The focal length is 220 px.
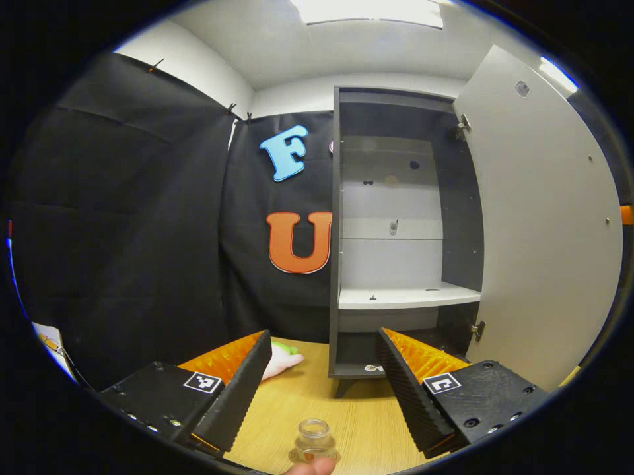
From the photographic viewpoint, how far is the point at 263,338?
130 mm

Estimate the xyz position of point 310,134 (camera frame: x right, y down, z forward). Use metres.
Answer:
(-0.041, -0.627, 1.014)

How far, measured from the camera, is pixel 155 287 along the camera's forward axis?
2.148 ft

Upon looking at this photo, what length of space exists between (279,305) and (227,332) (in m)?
0.398

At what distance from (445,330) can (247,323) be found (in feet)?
2.909

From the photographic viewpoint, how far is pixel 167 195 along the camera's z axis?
0.716 metres

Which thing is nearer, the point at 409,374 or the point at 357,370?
the point at 409,374

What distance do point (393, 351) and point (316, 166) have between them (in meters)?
0.987

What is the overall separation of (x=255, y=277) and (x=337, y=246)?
647 millimetres

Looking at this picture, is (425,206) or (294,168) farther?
(294,168)

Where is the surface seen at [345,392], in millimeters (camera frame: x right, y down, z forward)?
(72, 492, 433)

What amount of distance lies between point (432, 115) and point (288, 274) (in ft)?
2.898

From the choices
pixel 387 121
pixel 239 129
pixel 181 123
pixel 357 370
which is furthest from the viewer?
pixel 239 129

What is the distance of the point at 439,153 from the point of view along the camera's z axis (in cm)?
59.8

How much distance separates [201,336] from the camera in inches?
31.47

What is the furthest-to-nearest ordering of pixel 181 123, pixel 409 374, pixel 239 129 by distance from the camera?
pixel 239 129, pixel 181 123, pixel 409 374

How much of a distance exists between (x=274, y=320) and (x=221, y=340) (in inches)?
13.39

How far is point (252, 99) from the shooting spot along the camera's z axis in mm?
1741

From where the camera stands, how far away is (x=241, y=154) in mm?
1052

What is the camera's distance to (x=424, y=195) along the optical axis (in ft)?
2.112

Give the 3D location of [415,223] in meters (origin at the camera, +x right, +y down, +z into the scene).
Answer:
(0.322, -0.054, 0.640)

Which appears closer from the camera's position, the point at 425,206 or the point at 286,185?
the point at 425,206

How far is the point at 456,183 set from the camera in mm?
515
